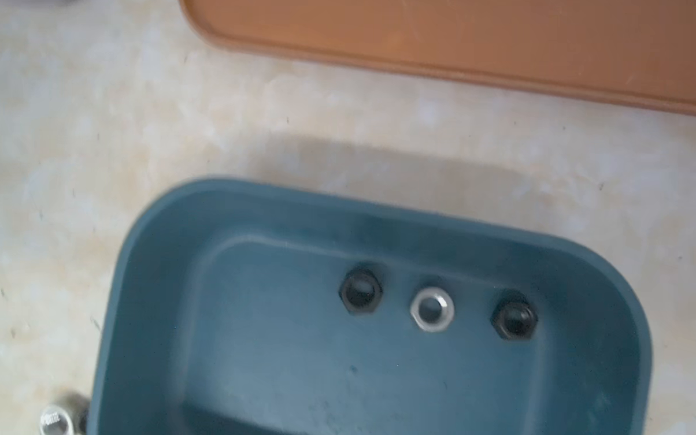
Looking through the camera, pixel (x=587, y=194) is about 25cm away.
The distance between the lens and pixel (x=430, y=301) is 23cm.
In camera coordinates, pixel (x=421, y=424) has a depth of 22cm.
